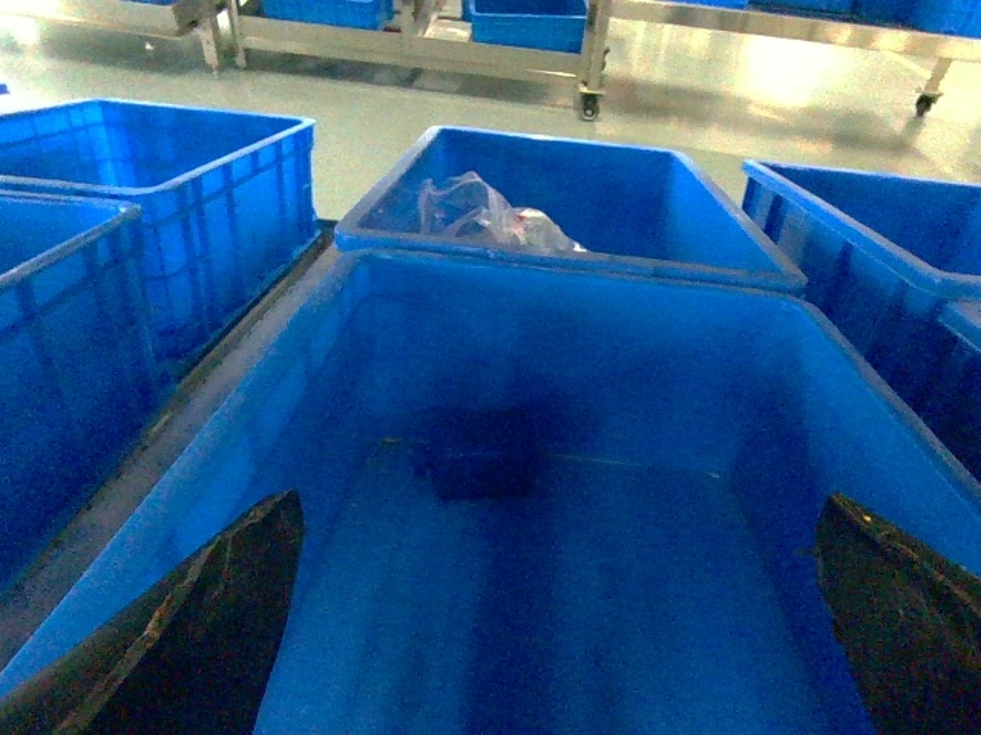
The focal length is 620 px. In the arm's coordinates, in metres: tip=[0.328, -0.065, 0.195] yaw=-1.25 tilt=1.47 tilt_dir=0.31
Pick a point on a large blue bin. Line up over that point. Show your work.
Large blue bin: at (83, 386)
Spot straight below the gripper: below the image
Offset right in the image: about -0.272 m
Offset up in the image: about 0.265 m
Image right, in the arm's axes = (cos(yaw), sin(yaw)) = (cos(-1.25), sin(-1.25)) = (0.315, -0.949)
Image up, in the arm's axes = (-sin(yaw), cos(yaw)) = (0.949, 0.315)
Move = offset right * image right + offset up * image up = -0.272 * (0.315, -0.949) + 0.265 * (0.949, 0.315) = (0.166, 0.342) m
Goal = tip + move = (0.328, -0.065) + (0.166, 0.342) = (0.494, 0.277) m
Length of the move = sqrt(0.166^2 + 0.342^2) = 0.380 m
Lined up to begin with (within 0.02 m)? 0.380 >= 0.02, so no
